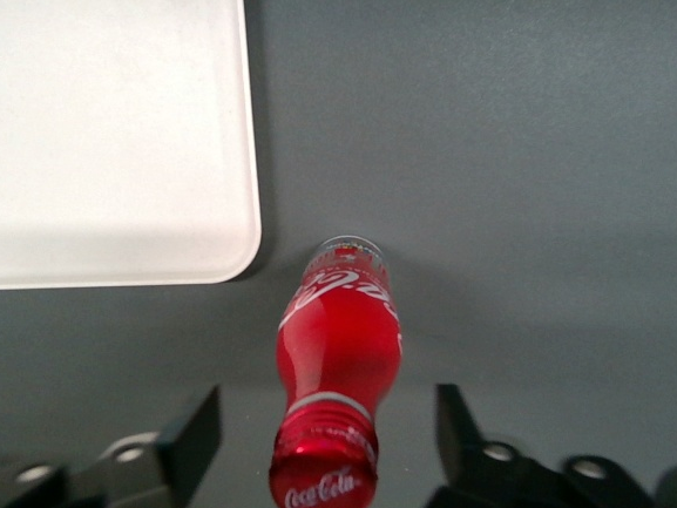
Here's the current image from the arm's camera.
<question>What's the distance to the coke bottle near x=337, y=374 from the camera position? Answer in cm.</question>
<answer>approx. 13.7 cm</answer>
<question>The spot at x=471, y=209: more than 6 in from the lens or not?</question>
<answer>yep</answer>
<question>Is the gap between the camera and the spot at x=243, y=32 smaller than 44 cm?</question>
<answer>yep</answer>
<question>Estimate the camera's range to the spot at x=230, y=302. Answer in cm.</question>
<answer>approx. 29.3 cm</answer>
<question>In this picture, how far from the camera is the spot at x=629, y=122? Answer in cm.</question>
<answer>approx. 26.2 cm</answer>
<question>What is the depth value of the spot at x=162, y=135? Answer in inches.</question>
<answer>approx. 10.7 in</answer>
